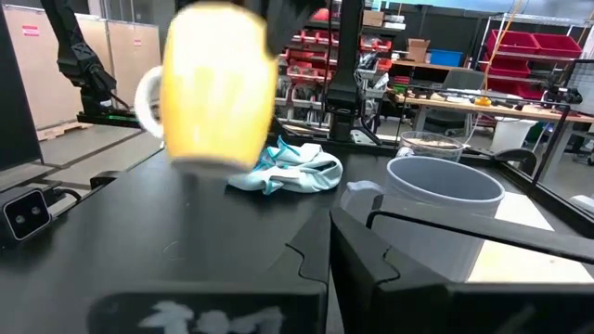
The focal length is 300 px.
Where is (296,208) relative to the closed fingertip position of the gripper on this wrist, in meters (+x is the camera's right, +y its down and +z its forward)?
(-0.013, 0.038, 0.318)

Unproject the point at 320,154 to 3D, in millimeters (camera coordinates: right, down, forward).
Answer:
(40, -25, 539)

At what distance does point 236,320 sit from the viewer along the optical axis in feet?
0.118

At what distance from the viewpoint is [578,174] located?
303.6 cm

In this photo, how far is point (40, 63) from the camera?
243.7 cm

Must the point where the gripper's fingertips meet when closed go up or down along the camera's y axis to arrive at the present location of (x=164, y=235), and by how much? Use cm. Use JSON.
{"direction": "down", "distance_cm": 5.8}

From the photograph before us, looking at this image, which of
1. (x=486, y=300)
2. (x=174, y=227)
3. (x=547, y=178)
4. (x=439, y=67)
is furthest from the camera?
(x=439, y=67)

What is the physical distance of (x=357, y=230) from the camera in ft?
0.275

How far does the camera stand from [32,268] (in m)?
0.278

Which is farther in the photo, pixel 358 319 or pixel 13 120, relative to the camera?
pixel 13 120

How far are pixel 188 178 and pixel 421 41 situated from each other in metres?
3.678

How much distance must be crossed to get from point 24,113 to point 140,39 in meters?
1.655

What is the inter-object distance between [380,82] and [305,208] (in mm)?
1894

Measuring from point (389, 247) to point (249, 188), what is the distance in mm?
385

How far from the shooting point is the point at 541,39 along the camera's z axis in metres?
3.502

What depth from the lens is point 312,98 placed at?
214.3 centimetres

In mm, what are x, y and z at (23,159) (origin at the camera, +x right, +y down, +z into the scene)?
(-1953, -68, 2120)

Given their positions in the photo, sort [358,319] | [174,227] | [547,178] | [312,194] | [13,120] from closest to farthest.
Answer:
[358,319] → [174,227] → [312,194] → [13,120] → [547,178]

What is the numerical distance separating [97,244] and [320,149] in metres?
0.371

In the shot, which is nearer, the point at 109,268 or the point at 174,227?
the point at 109,268

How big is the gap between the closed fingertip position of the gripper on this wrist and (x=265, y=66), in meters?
0.142

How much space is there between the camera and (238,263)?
0.313m

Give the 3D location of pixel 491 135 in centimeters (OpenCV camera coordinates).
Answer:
(220.5, -37.5, 340.9)

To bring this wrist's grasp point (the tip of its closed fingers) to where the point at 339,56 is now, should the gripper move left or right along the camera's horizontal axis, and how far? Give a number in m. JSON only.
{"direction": "right", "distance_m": 0.074}

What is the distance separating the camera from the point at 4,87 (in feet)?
6.430

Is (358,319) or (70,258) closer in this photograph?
(358,319)

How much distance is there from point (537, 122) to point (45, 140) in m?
4.546
